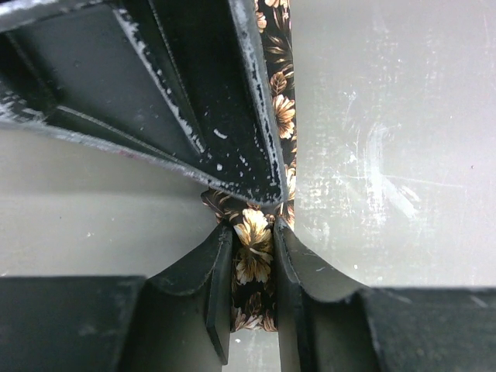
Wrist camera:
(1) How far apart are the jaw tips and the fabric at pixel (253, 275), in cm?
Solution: 2.9
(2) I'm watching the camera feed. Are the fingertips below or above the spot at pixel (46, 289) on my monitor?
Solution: above
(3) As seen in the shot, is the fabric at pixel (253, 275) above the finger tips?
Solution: no
